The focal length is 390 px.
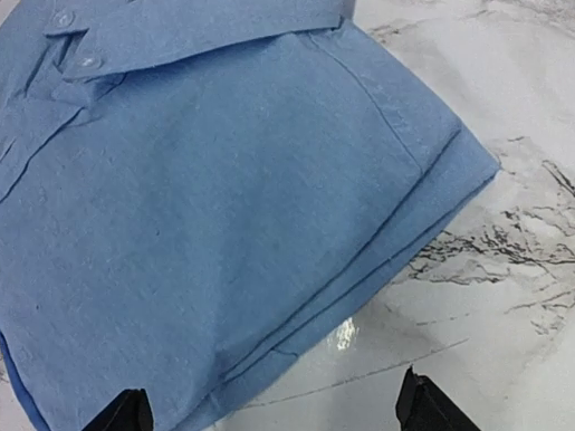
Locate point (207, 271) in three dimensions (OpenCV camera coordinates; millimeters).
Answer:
(-28, 20, 132)

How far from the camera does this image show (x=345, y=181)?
5.00 inches

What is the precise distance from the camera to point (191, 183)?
13.7 cm

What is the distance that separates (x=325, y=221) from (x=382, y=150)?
0.031 metres

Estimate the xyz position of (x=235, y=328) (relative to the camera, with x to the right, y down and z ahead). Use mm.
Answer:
(-18, 39, 129)

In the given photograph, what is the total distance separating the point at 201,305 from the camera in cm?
13.2

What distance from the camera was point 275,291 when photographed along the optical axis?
0.129 metres

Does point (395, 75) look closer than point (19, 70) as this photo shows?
Yes

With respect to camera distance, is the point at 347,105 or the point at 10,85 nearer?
the point at 347,105

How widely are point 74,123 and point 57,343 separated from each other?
3.83 inches

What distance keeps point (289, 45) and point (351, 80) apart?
1.15 inches

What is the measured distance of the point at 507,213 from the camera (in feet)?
0.454

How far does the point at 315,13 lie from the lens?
140mm

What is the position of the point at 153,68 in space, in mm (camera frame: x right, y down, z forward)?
(-56, -62, 148)

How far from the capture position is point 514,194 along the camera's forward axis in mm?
139

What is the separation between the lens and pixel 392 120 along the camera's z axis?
129 mm

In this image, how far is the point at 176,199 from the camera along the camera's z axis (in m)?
0.137

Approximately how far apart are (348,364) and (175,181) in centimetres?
9.6

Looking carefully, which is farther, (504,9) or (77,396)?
(504,9)

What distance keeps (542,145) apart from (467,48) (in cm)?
5.5

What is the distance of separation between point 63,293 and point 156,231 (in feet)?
0.170
